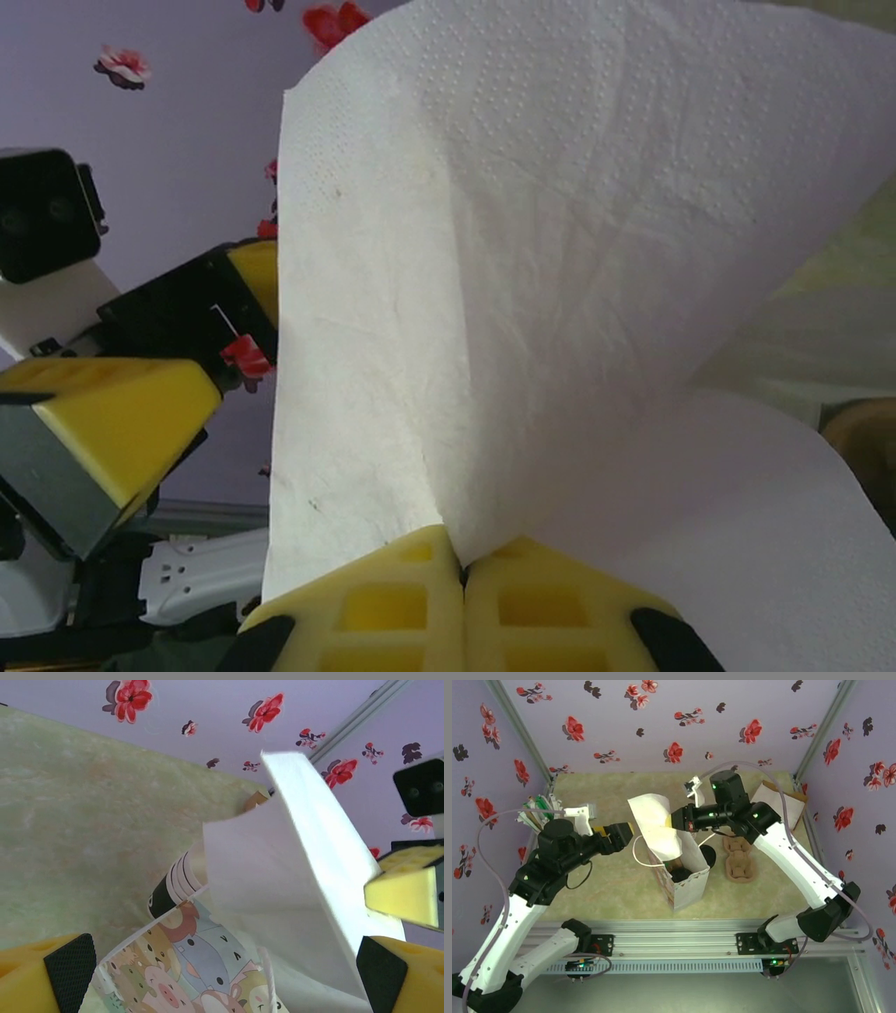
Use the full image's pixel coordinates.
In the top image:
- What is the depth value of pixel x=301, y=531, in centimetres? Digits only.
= 12.8
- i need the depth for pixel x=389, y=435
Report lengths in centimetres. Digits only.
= 10.5
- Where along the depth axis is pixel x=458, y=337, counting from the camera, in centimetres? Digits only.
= 8.7
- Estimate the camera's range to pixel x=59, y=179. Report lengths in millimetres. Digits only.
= 199
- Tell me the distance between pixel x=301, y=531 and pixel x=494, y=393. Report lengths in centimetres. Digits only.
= 7.2
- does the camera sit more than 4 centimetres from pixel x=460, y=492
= yes
